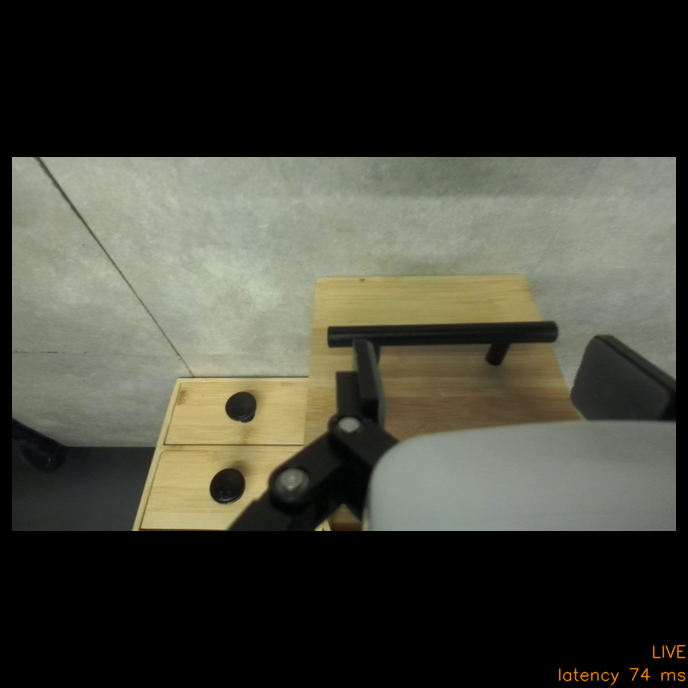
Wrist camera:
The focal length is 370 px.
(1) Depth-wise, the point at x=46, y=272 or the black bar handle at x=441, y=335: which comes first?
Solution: The black bar handle at x=441, y=335
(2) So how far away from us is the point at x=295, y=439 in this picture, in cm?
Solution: About 37.6cm
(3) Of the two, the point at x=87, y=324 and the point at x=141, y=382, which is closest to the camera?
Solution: The point at x=87, y=324
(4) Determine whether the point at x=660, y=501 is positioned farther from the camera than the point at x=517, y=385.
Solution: No
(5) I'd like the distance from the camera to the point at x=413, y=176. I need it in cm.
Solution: About 21.7cm
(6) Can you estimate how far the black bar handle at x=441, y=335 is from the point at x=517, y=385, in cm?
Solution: About 6.4cm
